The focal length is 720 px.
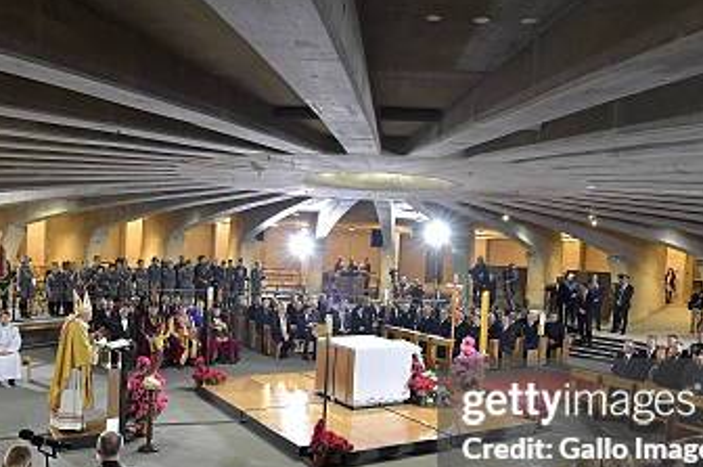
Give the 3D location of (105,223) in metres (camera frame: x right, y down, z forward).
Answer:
(-7.93, -0.32, 22.77)

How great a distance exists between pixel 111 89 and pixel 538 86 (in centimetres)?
300

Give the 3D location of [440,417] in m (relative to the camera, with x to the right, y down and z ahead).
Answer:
(1.34, 2.80, 10.76)

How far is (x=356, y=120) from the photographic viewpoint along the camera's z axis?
261 inches

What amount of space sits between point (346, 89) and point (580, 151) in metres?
3.48

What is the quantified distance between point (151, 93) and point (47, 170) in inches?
233

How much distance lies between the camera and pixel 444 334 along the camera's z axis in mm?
15846

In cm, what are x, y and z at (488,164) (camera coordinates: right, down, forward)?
(177, -88, 946)

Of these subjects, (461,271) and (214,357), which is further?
(461,271)

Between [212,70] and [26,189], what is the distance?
932 centimetres

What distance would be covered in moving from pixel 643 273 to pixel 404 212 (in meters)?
7.59

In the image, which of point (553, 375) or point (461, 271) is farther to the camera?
point (461, 271)

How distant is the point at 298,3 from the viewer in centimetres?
332

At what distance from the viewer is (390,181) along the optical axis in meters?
12.6

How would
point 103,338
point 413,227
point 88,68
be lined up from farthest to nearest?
point 413,227 > point 103,338 > point 88,68

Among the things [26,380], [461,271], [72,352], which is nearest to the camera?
[72,352]

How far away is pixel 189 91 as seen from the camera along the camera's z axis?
6.06m

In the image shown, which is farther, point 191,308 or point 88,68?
point 191,308

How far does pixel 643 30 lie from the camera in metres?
3.83

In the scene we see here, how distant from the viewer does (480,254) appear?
1160 inches

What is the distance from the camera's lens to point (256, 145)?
349 inches

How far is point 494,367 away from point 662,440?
5.70m

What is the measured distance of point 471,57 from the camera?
5.91m
